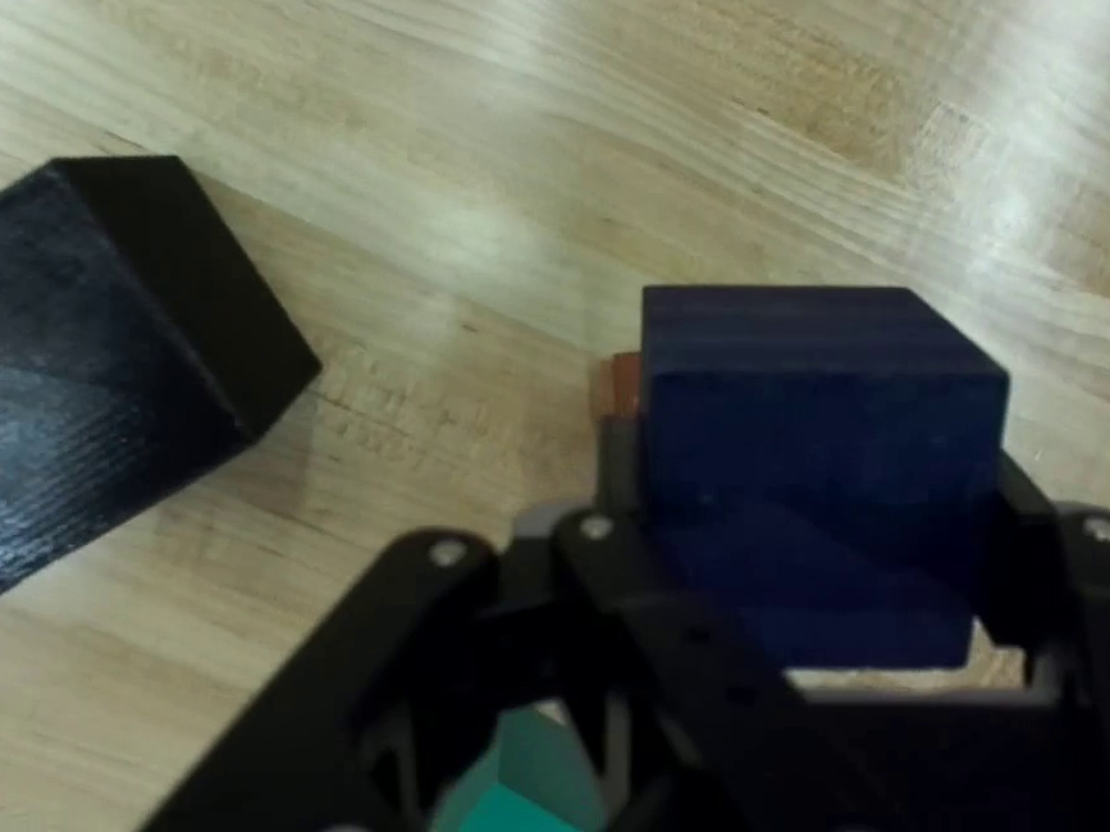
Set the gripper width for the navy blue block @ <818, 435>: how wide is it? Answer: About 2.1 in, judging by the image.
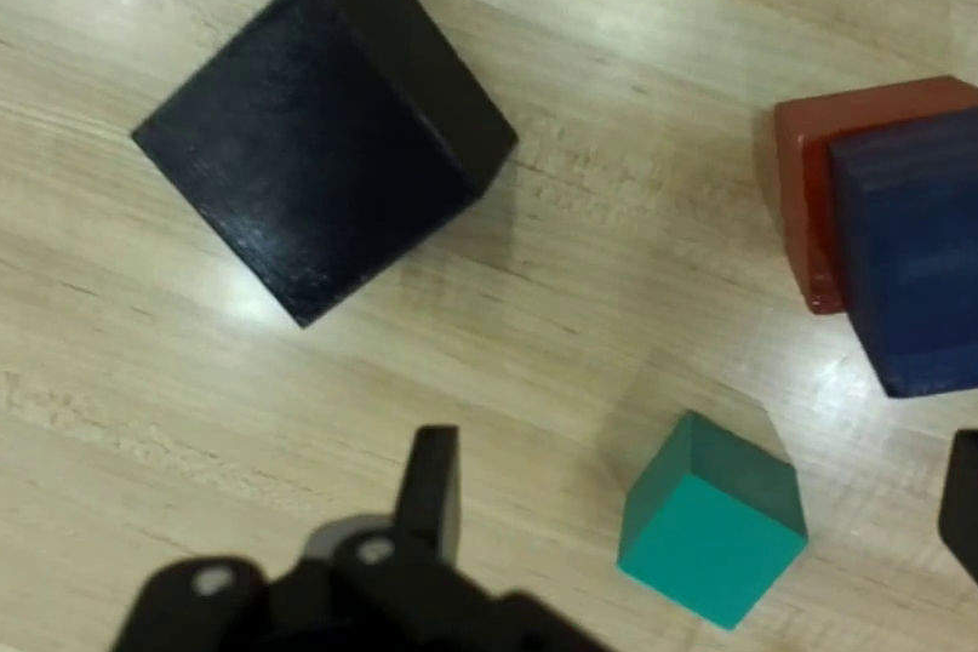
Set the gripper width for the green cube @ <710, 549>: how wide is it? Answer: About 2.4 in, judging by the image.
